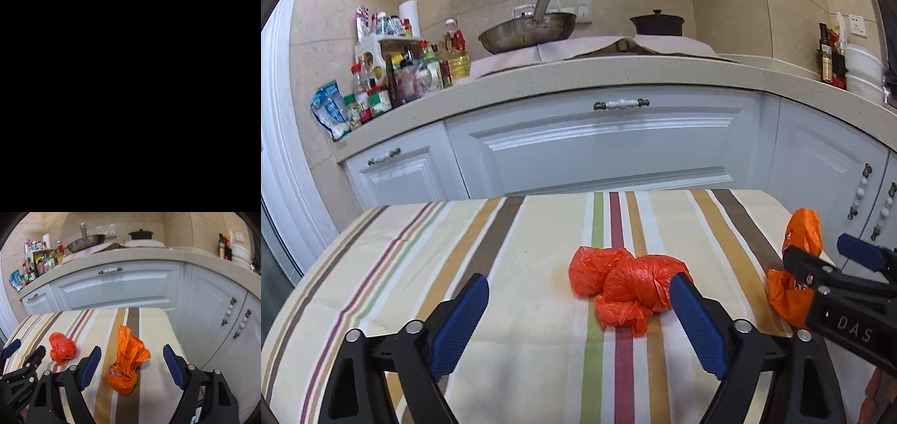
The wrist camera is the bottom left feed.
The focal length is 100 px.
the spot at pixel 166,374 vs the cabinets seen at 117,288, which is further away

cabinets seen at 117,288

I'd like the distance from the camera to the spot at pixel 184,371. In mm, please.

68

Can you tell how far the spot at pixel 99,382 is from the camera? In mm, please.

127

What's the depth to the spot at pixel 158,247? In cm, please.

41.9

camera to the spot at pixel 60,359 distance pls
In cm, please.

14.5

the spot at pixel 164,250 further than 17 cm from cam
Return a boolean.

True

